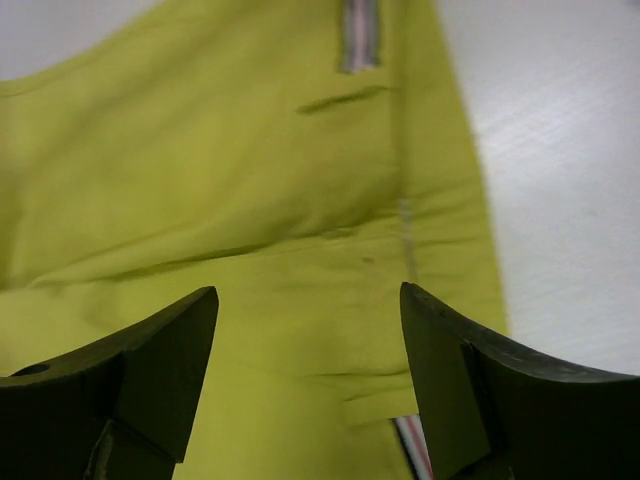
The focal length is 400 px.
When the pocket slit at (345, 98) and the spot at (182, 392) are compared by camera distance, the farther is the pocket slit at (345, 98).
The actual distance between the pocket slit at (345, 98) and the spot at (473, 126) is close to 7.4 centimetres.
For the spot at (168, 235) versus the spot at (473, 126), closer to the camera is the spot at (473, 126).
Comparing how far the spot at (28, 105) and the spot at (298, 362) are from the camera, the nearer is the spot at (298, 362).
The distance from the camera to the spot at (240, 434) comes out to 23.7 centimetres.
